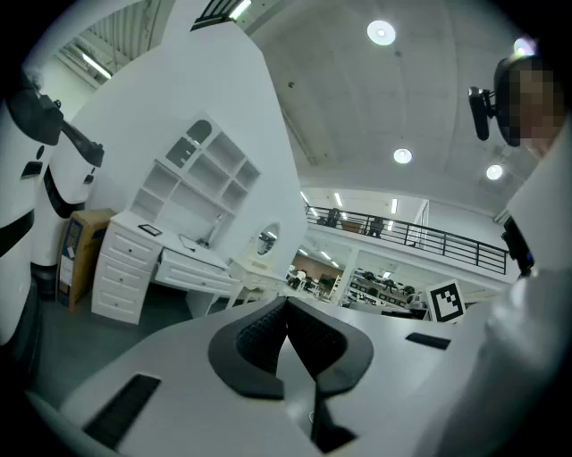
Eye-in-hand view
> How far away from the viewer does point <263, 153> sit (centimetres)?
The camera is 182.5cm from point <263, 153>.
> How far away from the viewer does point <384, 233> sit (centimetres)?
The camera is 397.9cm from point <384, 233>.
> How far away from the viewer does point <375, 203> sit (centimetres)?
The camera is 597.9cm from point <375, 203>.
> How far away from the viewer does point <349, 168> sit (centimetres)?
The camera is 549.3cm from point <349, 168>.
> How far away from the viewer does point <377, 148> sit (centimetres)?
The camera is 408.9cm from point <377, 148>.
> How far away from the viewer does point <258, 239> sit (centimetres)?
The camera is 220.7cm from point <258, 239>.
